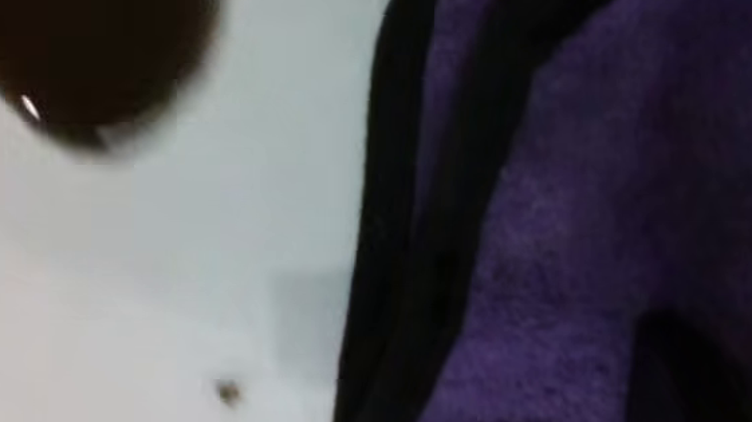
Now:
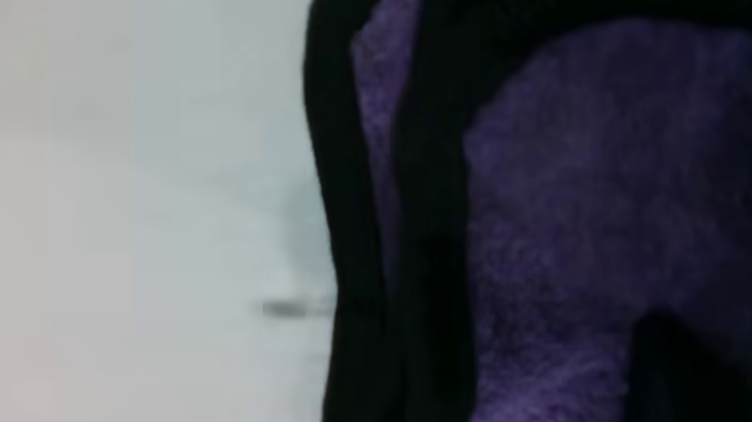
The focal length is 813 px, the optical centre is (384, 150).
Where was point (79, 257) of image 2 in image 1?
[10, 340]
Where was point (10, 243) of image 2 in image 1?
out of view
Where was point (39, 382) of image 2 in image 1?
out of view
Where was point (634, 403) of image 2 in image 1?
on the gripper
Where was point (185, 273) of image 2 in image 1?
[108, 347]
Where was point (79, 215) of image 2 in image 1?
[10, 297]
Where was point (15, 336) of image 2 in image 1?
out of view
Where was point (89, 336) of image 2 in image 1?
out of view
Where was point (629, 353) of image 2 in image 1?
on the gripper
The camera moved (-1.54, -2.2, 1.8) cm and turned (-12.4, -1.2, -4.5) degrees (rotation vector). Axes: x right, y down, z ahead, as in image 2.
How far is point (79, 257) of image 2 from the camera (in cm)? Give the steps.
Same point in image 1: (10, 340)
Lens distortion: small
Corrected for the turn = (10, 340) rotated by (12.4, 1.2, 4.5) degrees = (32, 132)
Disparity in y = 132 - 257 = -125 px
Pixels from centre = 132 - 150 = -18 px
Depth = (focal length * move down - pixels from centre * move ahead) / disparity = (813 * (-2.2) - (-18) * 1.8) / (-125) = (-1788.6 - (-32.4)) / (-125) = -1756.2 / (-125) = 14.0 cm
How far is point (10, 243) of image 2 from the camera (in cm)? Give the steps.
Same point in image 1: out of view, so can't triangulate
Depth by eye: about 14.0 cm
